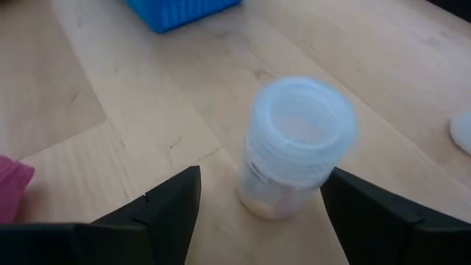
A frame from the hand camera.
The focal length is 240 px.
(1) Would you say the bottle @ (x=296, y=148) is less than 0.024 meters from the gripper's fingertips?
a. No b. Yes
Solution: a. No
